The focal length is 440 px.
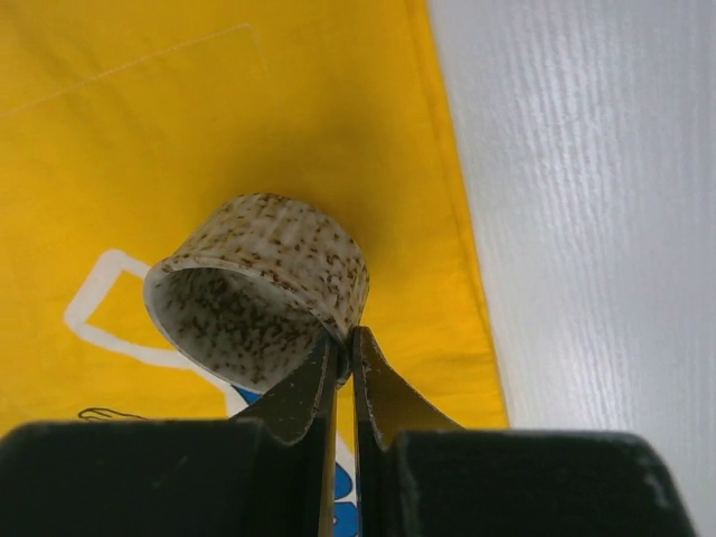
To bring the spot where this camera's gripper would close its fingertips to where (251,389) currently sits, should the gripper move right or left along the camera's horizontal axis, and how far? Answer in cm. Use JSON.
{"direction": "left", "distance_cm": 3.7}

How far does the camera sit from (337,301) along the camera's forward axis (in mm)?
132

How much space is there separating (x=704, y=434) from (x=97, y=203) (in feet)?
0.939

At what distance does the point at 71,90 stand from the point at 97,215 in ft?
0.158

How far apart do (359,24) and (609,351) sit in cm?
15.9

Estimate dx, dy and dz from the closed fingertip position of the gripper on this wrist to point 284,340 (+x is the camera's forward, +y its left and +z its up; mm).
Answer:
(25, 25, -7)

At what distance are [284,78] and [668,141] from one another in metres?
0.119

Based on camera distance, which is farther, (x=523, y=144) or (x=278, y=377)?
(x=278, y=377)

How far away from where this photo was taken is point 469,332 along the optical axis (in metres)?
0.184

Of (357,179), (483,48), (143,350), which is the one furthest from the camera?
(143,350)

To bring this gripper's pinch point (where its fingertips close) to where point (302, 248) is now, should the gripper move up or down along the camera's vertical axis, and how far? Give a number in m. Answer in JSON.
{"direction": "up", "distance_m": 0.027}

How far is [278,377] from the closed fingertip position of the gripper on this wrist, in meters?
0.039

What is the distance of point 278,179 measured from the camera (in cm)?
15.5

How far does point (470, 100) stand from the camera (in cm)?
13.3

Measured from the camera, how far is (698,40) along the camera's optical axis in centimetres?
11.7

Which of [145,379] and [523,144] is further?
[145,379]

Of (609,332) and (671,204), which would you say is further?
(609,332)

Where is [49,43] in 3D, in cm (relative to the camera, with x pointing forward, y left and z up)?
(13.8, 9.8, 7.3)

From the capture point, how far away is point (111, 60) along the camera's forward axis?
0.456ft

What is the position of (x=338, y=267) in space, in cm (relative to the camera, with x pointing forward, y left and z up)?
(14.0, 0.6, 0.1)

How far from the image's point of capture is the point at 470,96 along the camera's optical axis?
13.2cm

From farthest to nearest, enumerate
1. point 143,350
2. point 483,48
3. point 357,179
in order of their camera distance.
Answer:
point 143,350, point 357,179, point 483,48

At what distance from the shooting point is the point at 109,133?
0.153 m

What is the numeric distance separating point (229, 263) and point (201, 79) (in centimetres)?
6.4

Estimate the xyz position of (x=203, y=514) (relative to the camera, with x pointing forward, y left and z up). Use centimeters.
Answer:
(3.0, 1.1, -1.7)

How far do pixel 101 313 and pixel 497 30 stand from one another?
20.1cm

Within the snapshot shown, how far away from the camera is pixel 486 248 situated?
161mm
